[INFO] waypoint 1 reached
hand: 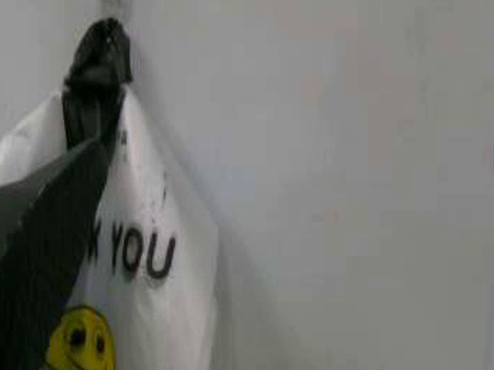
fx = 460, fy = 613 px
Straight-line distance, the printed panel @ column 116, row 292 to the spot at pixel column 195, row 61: 0.194 m.
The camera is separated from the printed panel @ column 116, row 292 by 0.447 m.
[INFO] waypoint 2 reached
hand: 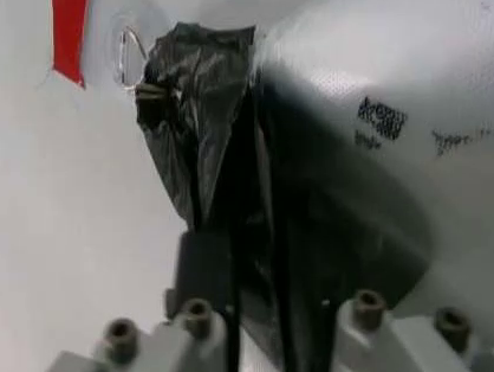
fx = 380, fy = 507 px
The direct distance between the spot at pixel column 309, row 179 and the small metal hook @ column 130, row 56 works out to 0.103 m.
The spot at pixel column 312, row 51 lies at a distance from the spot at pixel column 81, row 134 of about 0.151 m.
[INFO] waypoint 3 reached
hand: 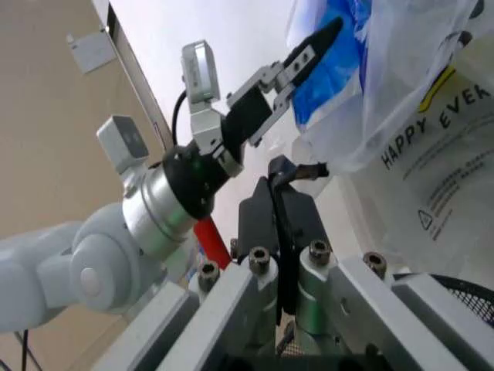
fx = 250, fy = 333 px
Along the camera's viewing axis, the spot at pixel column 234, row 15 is 0.538 m out.
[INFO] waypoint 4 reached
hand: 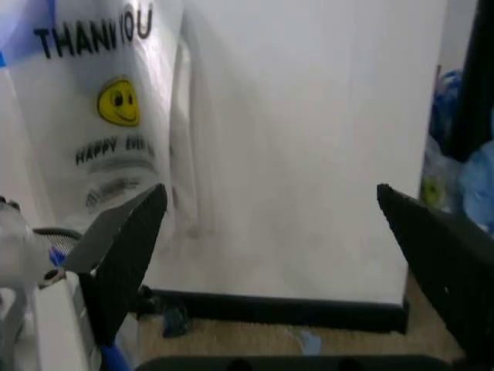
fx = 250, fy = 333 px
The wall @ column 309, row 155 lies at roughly 0.445 m from the camera.
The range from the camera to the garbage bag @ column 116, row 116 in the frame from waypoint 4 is 0.446 m.
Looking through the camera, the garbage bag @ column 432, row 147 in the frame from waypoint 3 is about 0.323 m away.
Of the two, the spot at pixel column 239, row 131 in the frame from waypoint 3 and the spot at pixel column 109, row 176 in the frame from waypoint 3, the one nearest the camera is the spot at pixel column 239, row 131 in the frame from waypoint 3.
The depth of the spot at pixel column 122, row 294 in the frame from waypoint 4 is 0.082 m.
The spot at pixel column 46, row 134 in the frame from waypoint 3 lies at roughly 1.829 m from the camera.
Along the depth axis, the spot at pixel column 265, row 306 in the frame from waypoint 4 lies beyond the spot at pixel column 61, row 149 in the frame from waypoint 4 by 0.130 m.
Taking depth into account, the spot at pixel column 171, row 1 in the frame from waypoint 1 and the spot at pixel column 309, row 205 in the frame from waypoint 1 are 0.221 m apart.
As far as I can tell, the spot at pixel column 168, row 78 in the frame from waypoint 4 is 0.344 m from the camera.
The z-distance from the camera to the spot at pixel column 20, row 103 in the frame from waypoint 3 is 1.773 m.
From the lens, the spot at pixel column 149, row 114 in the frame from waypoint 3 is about 2.199 m away.
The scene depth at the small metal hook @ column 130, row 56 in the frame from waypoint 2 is 0.184 m.
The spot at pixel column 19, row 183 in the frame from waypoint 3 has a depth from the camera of 1.739 m.
